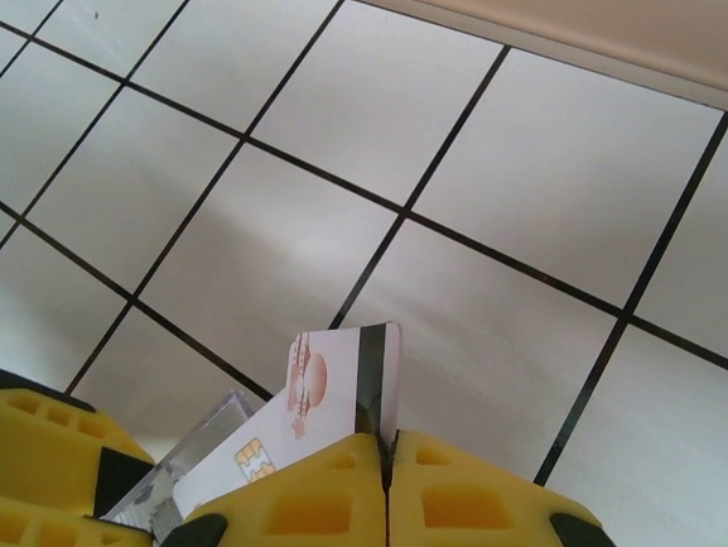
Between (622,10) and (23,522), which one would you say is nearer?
(23,522)

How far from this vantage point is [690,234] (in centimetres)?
19.0

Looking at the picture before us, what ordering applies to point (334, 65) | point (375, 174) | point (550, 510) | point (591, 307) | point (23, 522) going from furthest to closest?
1. point (334, 65)
2. point (375, 174)
3. point (591, 307)
4. point (23, 522)
5. point (550, 510)

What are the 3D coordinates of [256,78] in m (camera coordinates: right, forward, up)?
(-0.059, 0.276, 0.107)

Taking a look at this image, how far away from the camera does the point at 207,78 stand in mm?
286

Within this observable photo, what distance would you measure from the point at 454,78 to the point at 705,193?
0.397 ft

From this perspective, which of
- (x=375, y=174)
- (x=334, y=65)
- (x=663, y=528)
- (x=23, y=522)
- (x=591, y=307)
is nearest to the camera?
(x=23, y=522)

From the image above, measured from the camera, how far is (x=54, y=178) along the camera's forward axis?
0.291 m

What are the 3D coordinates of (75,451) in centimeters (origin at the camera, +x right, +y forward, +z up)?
(-10.1, 17.4, -6.2)

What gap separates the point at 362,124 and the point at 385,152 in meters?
0.021

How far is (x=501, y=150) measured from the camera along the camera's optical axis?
223 millimetres

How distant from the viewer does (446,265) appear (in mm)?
212

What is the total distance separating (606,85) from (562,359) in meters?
0.125

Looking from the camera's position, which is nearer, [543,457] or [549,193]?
[543,457]

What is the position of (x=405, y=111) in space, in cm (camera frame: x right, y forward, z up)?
(2.0, 24.3, 7.9)

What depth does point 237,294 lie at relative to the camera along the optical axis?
23.4cm

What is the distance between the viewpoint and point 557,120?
8.67 inches

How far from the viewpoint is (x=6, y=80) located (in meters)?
0.333

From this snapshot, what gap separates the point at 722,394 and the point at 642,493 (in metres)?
0.045

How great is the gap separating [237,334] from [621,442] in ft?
0.531

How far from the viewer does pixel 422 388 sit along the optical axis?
0.198 meters

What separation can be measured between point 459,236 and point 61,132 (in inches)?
9.86

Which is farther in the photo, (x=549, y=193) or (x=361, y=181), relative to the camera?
(x=361, y=181)
